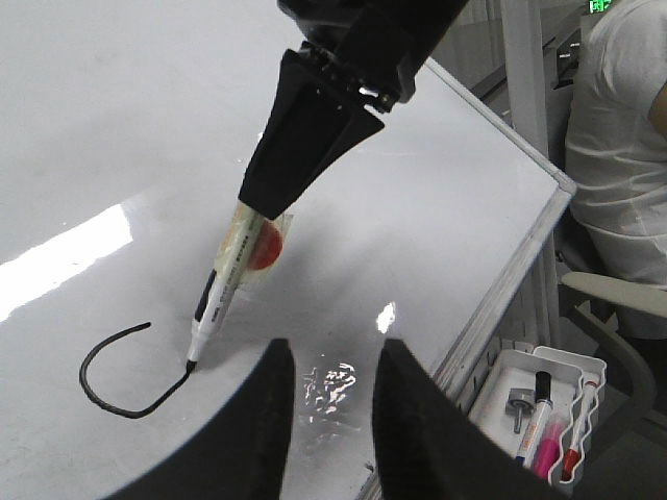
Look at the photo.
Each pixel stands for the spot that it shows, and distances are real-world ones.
The Euclidean distance from the point at (x=179, y=386) to the point at (x=241, y=201) measures 10.2 cm.
Seen from the camera, the point at (x=179, y=386) lies at a depth of 26.5 cm.
From the camera's viewpoint, the closer of the point at (x=585, y=150) and the point at (x=31, y=47) is the point at (x=31, y=47).
The distance between the lens and the point at (x=275, y=194) is 24.5 cm.
Straight-line distance, the point at (x=31, y=47) to the point at (x=275, y=194): 23.3 cm.
Measured from the camera, the point at (x=241, y=201) is 24.9 cm away.
The vector from the point at (x=585, y=150) to the point at (x=368, y=194) has a length of 56.0 cm.
